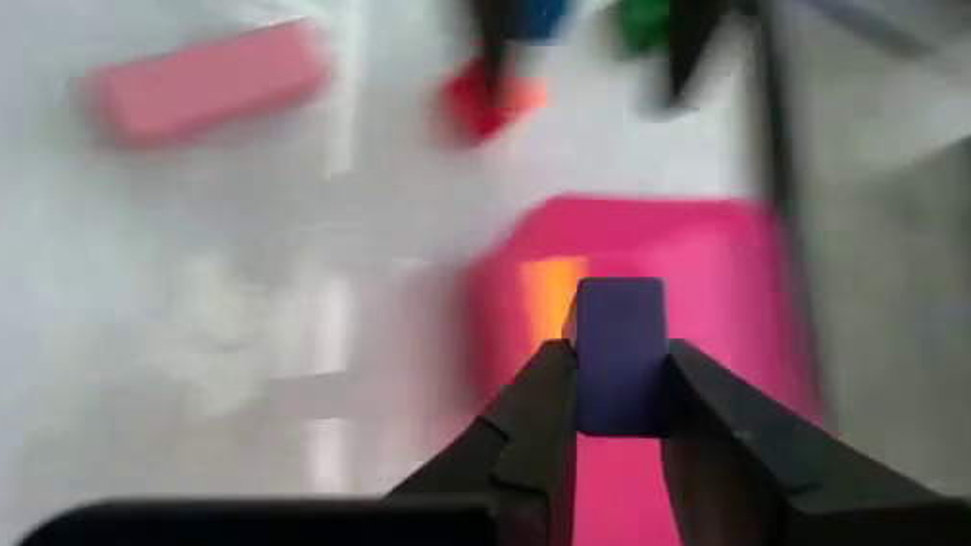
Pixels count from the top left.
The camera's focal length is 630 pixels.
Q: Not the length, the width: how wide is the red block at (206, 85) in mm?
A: Approx. 28 mm
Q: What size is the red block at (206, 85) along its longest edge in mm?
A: Approx. 78 mm
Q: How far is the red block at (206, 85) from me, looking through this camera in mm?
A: Approx. 212 mm
